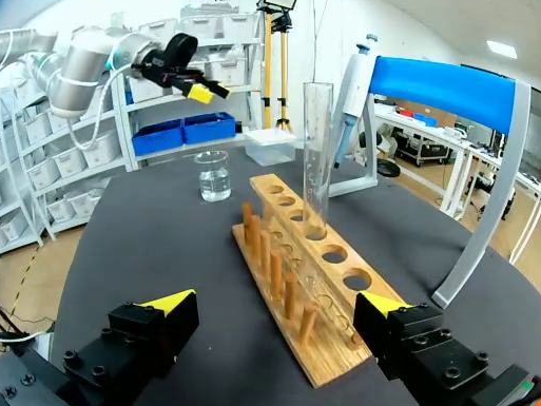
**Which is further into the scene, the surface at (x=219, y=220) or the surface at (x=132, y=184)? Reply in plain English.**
The surface at (x=132, y=184), it's more distant.

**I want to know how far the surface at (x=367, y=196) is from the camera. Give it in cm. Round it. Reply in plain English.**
The camera is 41 centimeters from the surface at (x=367, y=196).

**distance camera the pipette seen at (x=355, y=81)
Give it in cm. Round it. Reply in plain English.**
It's about 27 centimeters away.

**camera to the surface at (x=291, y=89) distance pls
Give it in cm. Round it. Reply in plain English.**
Around 229 centimeters.

